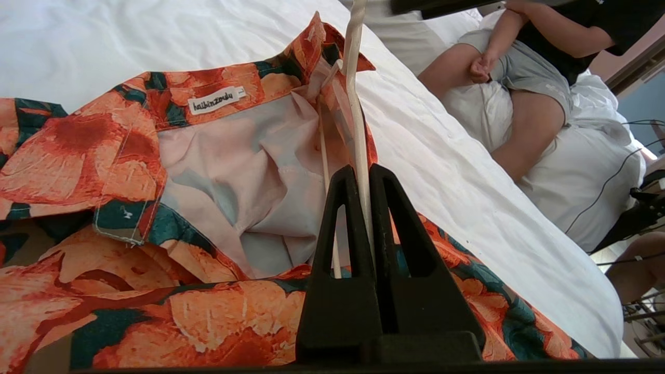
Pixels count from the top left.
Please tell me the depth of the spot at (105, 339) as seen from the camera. The spot at (105, 339) sits about 135 mm away.
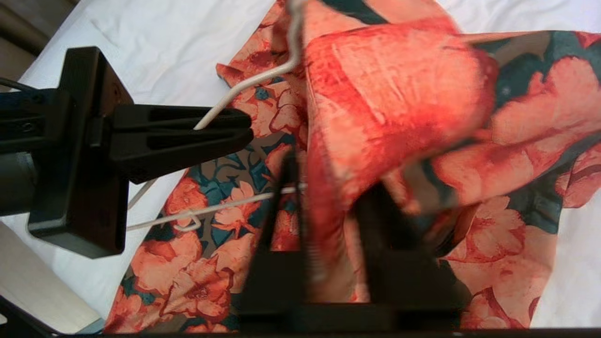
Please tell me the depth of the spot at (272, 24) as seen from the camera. The spot at (272, 24) sits about 459 mm away.
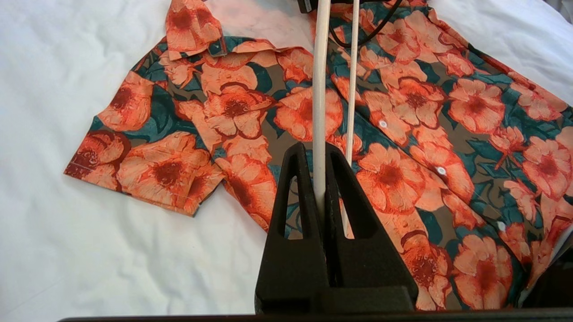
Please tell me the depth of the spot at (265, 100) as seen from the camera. The spot at (265, 100) sits about 426 mm away.
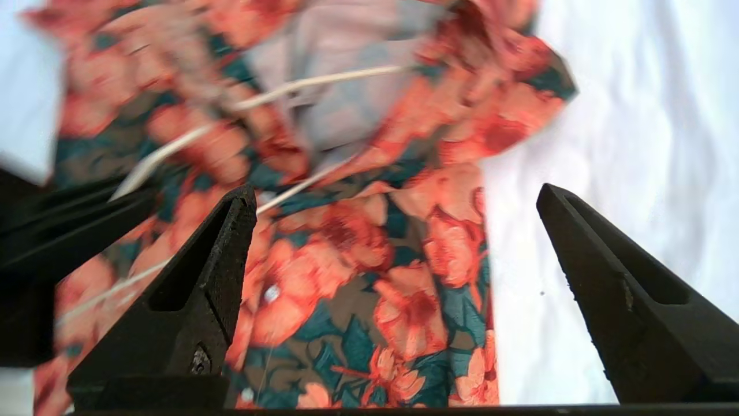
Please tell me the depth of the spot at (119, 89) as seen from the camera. The spot at (119, 89) sits about 362 mm away.
